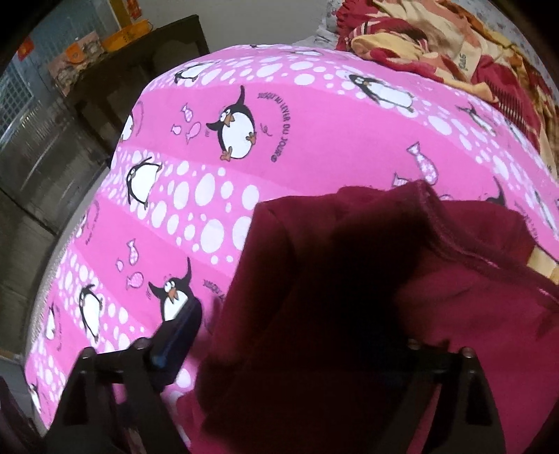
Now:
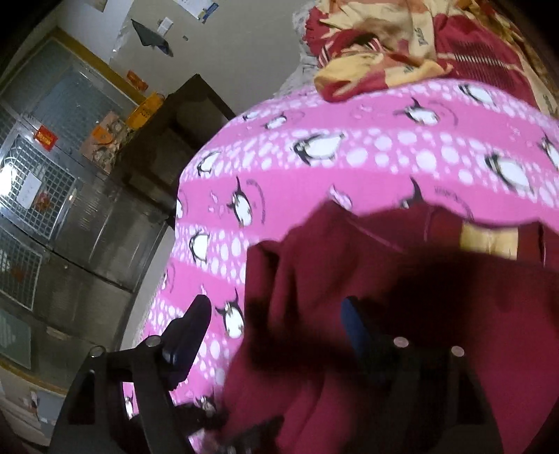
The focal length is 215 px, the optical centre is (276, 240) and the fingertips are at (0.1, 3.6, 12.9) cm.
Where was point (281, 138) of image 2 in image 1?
[326, 63]
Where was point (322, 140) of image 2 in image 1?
[387, 89]
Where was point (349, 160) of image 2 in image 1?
[432, 123]
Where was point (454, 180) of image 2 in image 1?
[523, 199]
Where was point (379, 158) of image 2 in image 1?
[463, 139]
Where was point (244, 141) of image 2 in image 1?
[258, 57]
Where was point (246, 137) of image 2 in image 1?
[261, 55]
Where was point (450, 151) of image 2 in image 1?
[515, 169]
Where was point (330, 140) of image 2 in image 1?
[398, 93]
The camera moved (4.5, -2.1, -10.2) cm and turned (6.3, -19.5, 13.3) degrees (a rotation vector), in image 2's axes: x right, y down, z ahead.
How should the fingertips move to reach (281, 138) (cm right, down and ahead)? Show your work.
Same point in image 1: (326, 63)
Lens distortion: large, but it mostly cancels out here
Corrected for the turn = (326, 63) rotated by (-6.3, 19.5, -13.3) degrees = (360, 68)
Disparity in x = 360 − 281 = 79 px
Pixels from centre = 360 − 276 = 84 px
Depth = (focal length × move right − pixels from centre × move ahead) / disparity = (215 × 4.5 − 84 × (-10.2)) / 79 = (967.5 − (-856.8)) / 79 = 1824.3 / 79 = 23.1 cm
Right of the camera ≈ 0.6 cm
Down from the camera ≈ -12.1 cm
From the fingertips = (right, down, depth) − fingertips = (0.6, -12.1, 23.1) − (0.1, 3.6, 12.9) = (0.5, -15.7, 10.2) cm
Between the fingers? no
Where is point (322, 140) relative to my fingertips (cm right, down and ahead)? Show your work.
Same point in image 1: (387, 89)
Lens distortion: too large to triangulate
Estimated depth ≈ 19.9 cm
Right of the camera ≈ 4.8 cm
Down from the camera ≈ -10.2 cm
From the fingertips = (right, down, depth) − fingertips = (4.8, -10.2, 19.9) − (0.1, 3.6, 12.9) = (4.7, -13.8, 7.0) cm
Between the fingers? no
